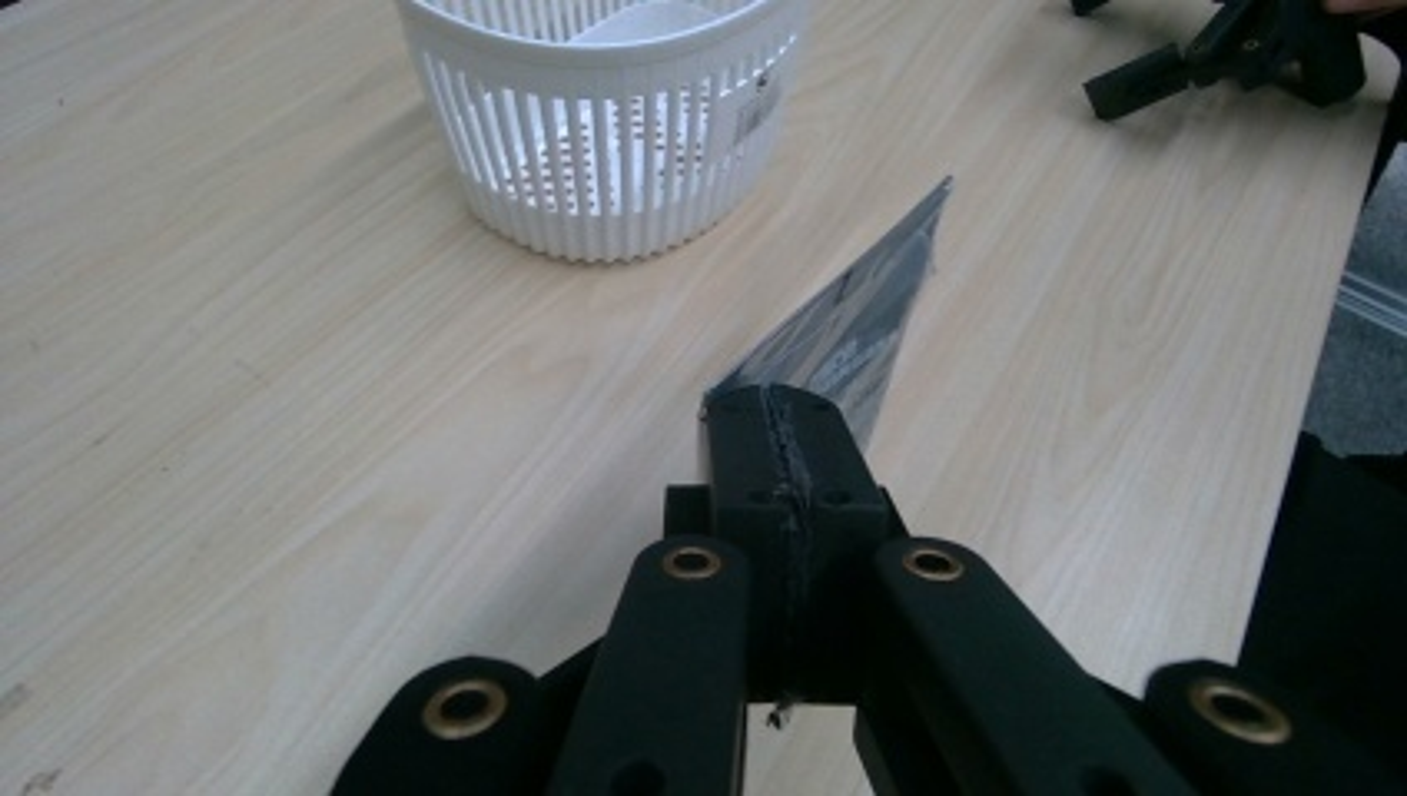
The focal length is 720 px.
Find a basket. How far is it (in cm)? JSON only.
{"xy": [605, 114], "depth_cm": 22.4}
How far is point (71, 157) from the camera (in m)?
0.31
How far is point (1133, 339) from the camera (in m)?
0.29
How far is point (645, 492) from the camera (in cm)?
24.3
